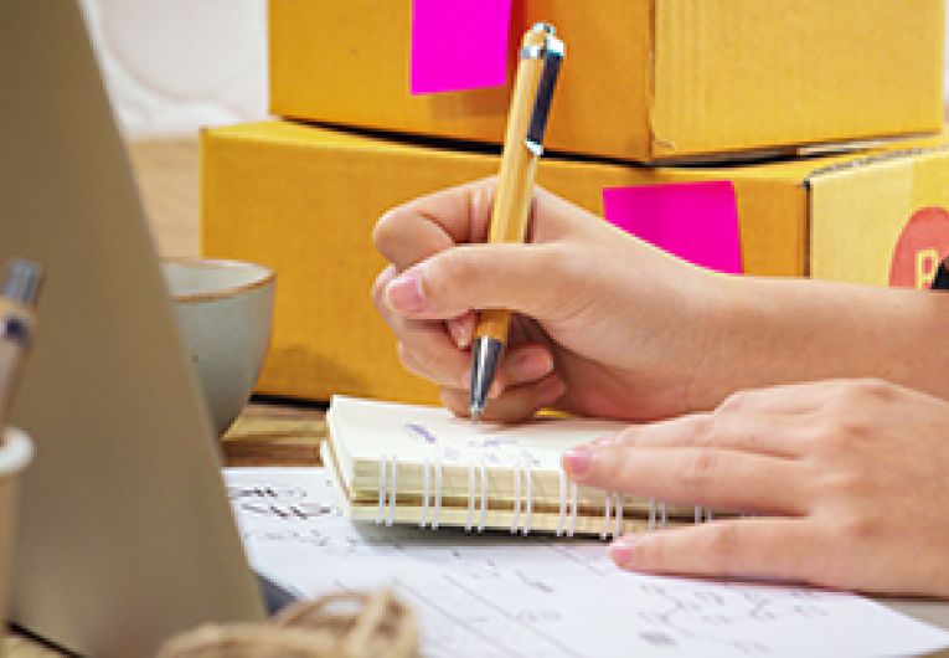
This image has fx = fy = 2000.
Quick check: width of the silver pen clip at pixel (x=543, y=86)? Around 0.6 centimeters.
Could you tell me the width of the pen at pixel (x=516, y=190)? Around 1.2 centimeters.
how far is it the pen at pixel (x=516, y=190) to the gray ceramic bowl at pixel (x=223, y=327) Around 12.2 centimeters.
What is the length of the silver pen clip at pixel (x=543, y=86) at its widest or tallest, whichever is longer? Around 4.7 centimeters.
Say how far the silver pen clip at pixel (x=543, y=86) is from the pink sticky note at pixel (x=681, y=220). Around 9.0 centimeters.
What is the longest dimension of the pen at pixel (x=516, y=190)? Around 14.6 centimeters.
